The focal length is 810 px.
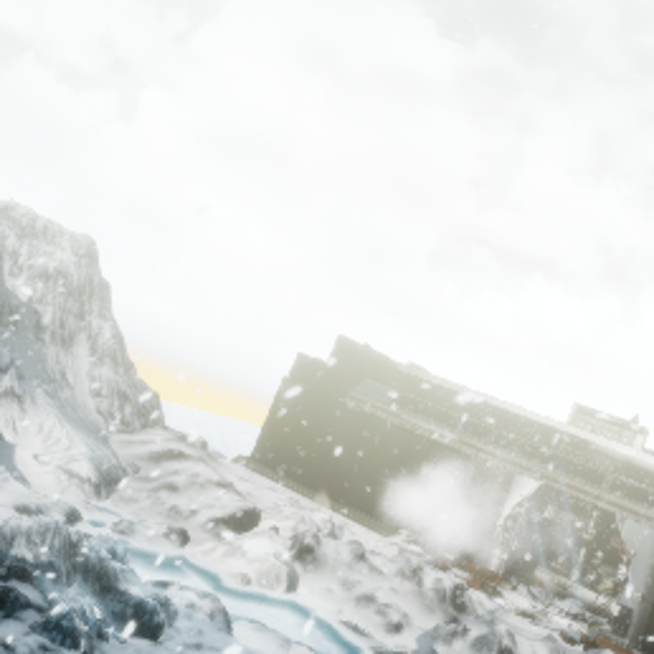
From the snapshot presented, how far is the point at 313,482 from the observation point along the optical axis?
26257 millimetres

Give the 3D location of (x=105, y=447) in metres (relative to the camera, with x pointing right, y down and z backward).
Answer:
(-5.44, 2.83, -22.52)

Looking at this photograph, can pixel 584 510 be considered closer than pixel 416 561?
No

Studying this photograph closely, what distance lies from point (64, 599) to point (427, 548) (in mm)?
12756

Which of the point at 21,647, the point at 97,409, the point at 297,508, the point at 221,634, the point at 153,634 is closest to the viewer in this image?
the point at 21,647

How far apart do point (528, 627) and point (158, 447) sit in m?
11.0

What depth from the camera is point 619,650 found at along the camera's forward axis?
1914cm

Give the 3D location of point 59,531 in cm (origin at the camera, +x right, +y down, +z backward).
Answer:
(-365, 273, -1279)

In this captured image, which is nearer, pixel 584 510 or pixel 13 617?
pixel 13 617

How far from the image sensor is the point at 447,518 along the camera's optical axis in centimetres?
2365

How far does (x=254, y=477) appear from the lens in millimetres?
25524

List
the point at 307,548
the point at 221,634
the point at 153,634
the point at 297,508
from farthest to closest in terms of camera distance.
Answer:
1. the point at 297,508
2. the point at 307,548
3. the point at 221,634
4. the point at 153,634

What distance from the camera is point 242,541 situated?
19707 mm

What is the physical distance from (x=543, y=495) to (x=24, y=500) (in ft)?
68.9

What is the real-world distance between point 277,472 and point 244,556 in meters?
7.88

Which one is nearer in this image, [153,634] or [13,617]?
[13,617]

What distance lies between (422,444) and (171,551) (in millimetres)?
8651

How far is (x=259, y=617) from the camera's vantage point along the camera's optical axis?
1735 cm

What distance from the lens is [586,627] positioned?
20616mm

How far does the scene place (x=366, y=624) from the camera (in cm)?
1789

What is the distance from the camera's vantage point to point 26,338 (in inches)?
946

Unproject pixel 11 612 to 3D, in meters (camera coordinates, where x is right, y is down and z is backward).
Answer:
(-3.70, 3.30, -11.22)

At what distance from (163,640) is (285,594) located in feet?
17.4
